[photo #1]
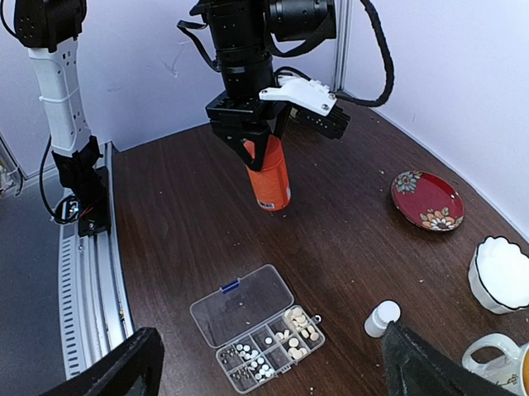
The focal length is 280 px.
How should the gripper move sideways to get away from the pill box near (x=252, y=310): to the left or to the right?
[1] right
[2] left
[1] right
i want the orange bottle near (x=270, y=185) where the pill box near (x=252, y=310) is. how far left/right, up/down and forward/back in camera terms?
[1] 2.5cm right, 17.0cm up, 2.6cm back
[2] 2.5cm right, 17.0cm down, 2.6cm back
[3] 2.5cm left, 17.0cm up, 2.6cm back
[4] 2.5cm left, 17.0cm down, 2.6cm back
[4] 2.5cm left, 17.0cm down, 2.6cm back
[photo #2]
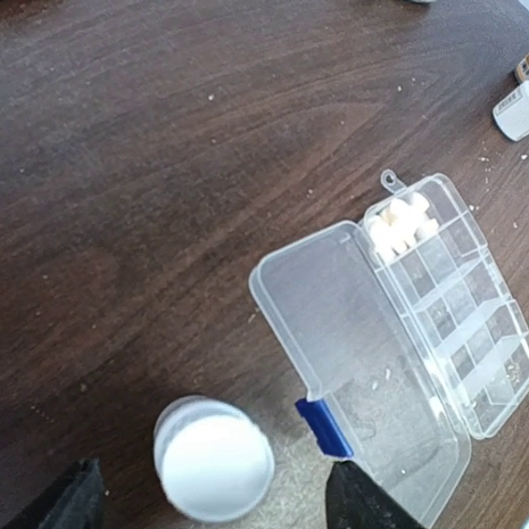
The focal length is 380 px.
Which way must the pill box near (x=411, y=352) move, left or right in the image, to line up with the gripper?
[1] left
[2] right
[1] left
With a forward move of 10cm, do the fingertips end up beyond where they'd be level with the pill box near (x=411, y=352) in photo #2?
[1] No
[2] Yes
[2] Yes
